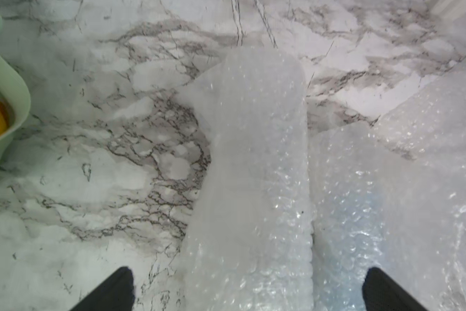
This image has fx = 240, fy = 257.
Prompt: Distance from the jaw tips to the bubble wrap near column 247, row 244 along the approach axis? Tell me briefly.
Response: Estimated 4.4cm.

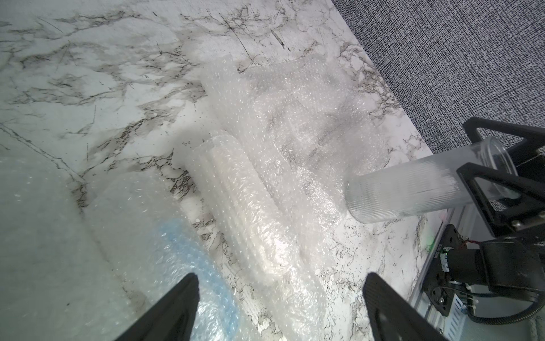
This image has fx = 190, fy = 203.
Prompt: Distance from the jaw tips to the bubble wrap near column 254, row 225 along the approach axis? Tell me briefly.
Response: Estimated 9.7cm.

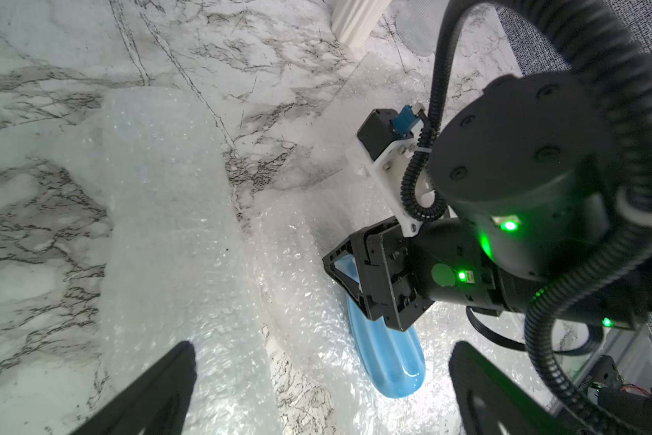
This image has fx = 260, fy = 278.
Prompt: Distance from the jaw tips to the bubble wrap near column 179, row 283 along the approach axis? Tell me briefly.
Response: Estimated 5.8cm.

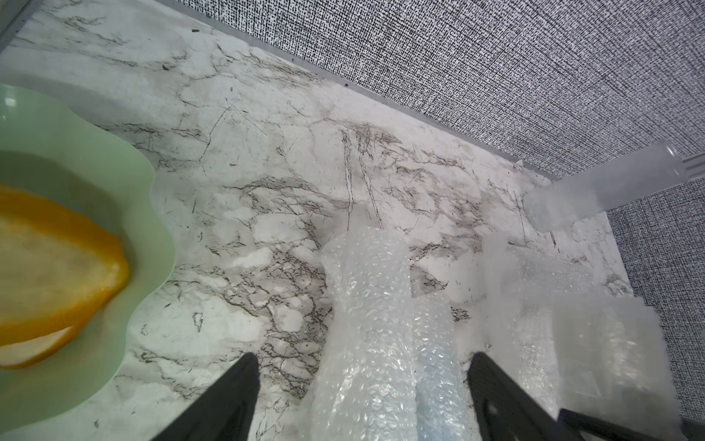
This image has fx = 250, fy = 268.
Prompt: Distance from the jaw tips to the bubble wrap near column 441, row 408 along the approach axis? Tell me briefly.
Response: Estimated 7.5cm.

